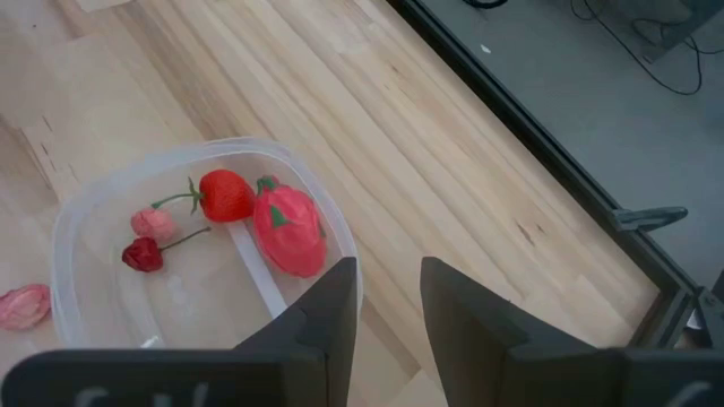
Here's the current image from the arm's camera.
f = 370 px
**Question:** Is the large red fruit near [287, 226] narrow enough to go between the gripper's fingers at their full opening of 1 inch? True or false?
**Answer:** False

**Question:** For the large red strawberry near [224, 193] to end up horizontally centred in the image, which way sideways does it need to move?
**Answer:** Right

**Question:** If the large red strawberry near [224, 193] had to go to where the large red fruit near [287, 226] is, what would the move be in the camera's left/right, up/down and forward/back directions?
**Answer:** Right by 1.9 inches, down by 0.9 inches, back by 0.5 inches

